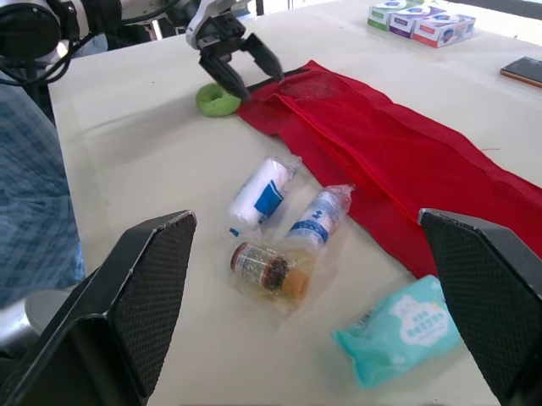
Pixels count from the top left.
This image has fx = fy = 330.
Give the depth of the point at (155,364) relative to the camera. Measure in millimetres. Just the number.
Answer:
70
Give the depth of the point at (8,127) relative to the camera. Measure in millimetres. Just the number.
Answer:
639
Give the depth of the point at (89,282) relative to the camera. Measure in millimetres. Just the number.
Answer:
63
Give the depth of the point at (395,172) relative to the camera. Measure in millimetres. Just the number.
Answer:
345
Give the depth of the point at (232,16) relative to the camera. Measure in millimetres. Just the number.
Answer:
389
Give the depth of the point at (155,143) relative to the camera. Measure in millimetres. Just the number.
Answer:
427
